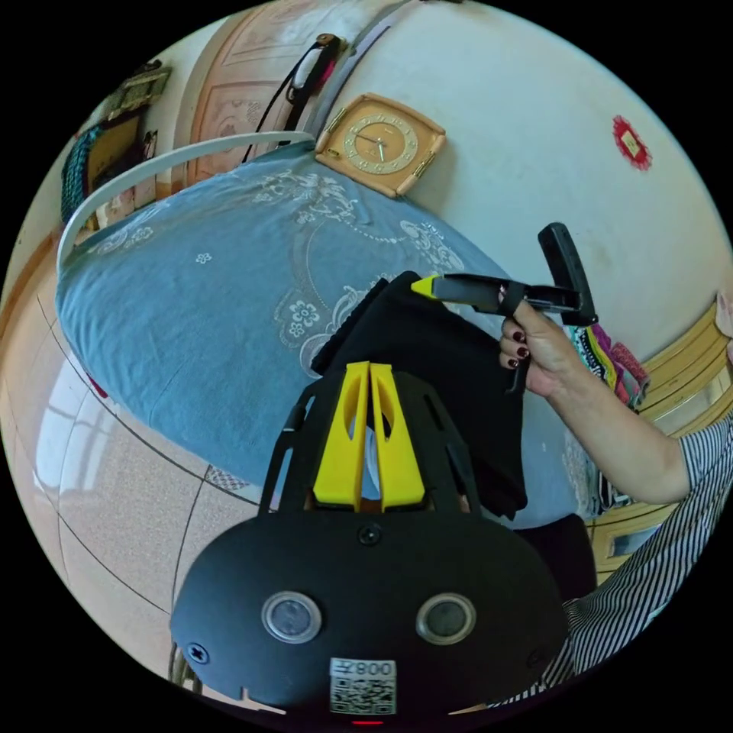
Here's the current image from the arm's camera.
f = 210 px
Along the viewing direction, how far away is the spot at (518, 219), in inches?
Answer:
26.5
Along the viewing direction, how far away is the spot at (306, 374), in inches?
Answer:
9.9
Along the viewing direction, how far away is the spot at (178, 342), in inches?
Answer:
7.5
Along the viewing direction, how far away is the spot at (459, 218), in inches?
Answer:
30.5
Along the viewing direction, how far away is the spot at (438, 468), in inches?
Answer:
2.7
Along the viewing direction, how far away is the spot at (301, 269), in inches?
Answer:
12.7
